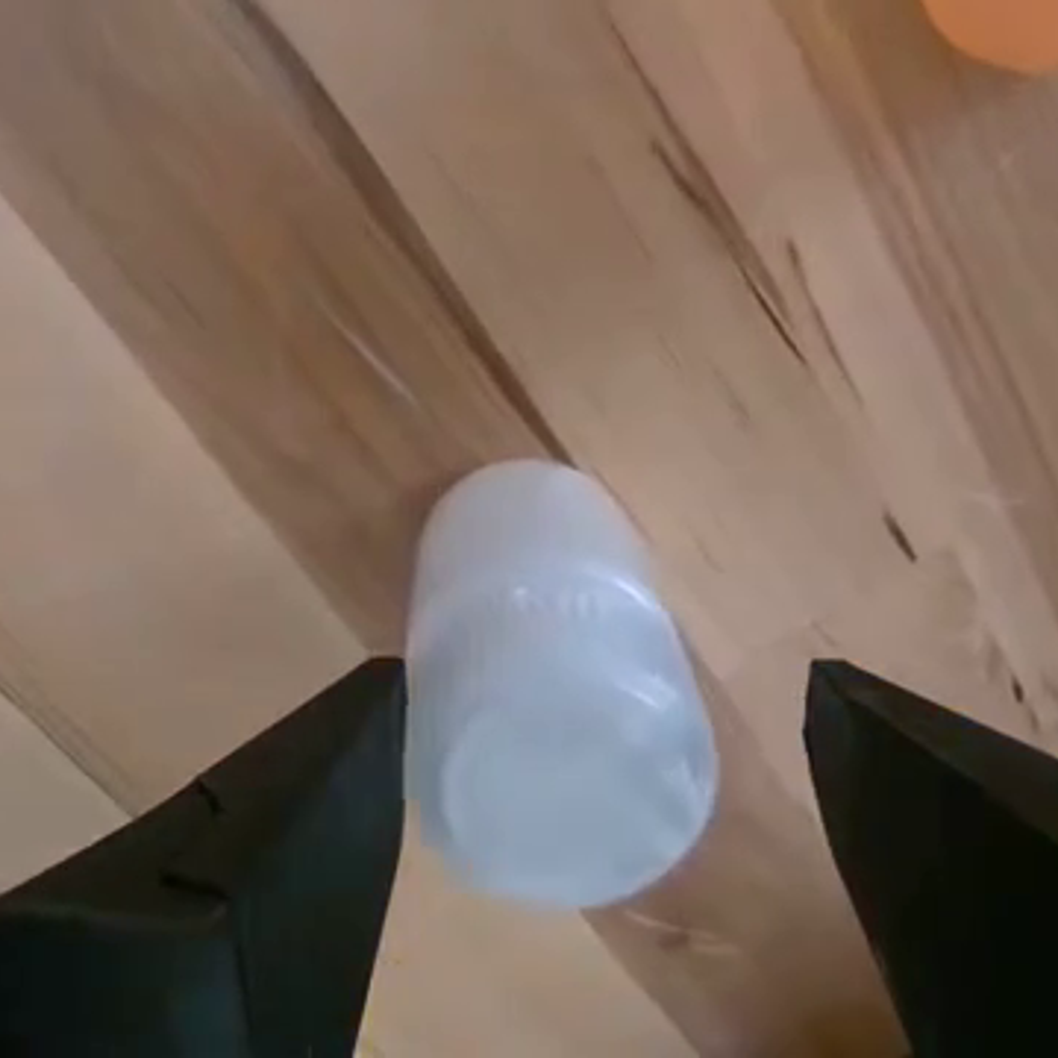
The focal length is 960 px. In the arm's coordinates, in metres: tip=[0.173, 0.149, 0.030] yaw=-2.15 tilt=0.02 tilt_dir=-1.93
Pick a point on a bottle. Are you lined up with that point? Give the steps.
Bottle: at (562, 750)
Where the gripper would land: (621, 694)
Error right in the image ~ -0.007 m
Error up in the image ~ -0.001 m
Image right, in the arm's axes = (cos(yaw), sin(yaw)) = (cos(-2.15), sin(-2.15)) = (-0.547, -0.837)
Image up, in the arm's axes = (-sin(yaw), cos(yaw)) = (0.837, -0.547)
Move = error right * image right + error up * image up = -0.007 * (-0.547, -0.837) + (-0.001) * (0.837, -0.547) = (0.003, 0.006) m
Goal = tip + move = (0.173, 0.149) + (0.003, 0.006) = (0.176, 0.155) m
Distance to move = sqrt(0.003**2 + 0.006**2) = 0.007 m
Lined up (within 0.02 m)? 0.007 < 0.02, so yes
